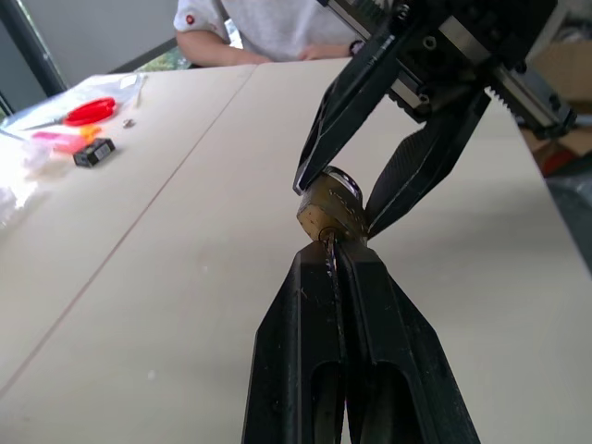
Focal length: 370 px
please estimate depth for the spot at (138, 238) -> 32.2 cm
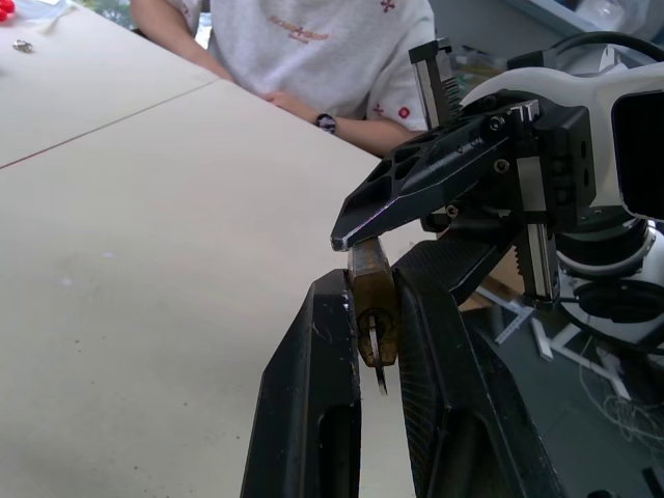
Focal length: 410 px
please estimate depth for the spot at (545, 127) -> 12.6 cm
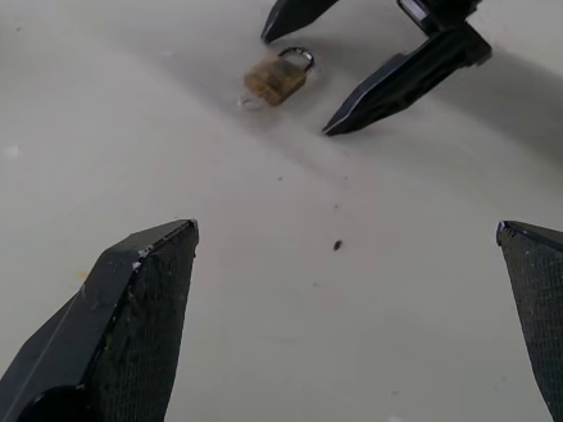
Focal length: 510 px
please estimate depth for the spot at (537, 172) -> 23.6 cm
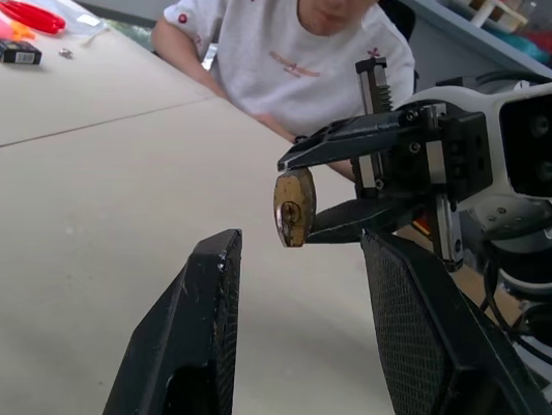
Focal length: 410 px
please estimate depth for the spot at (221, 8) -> 81.4 cm
